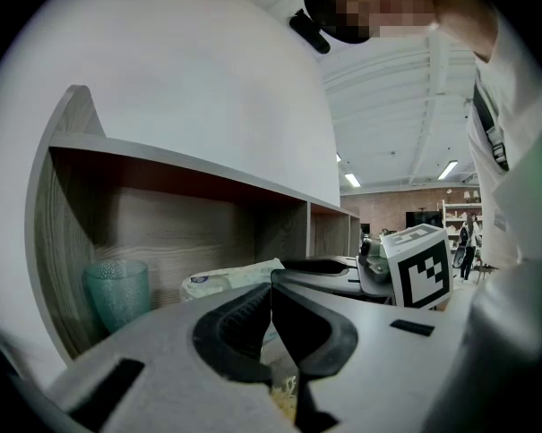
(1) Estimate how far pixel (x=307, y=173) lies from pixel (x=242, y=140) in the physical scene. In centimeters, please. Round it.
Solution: Roughly 29 centimeters in a straight line.
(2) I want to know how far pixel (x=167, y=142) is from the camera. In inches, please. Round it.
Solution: 7 inches, roughly.
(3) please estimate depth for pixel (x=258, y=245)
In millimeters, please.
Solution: Estimated at 301 millimeters.
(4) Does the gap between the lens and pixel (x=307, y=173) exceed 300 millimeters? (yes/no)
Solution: Yes
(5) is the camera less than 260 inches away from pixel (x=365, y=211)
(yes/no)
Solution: Yes
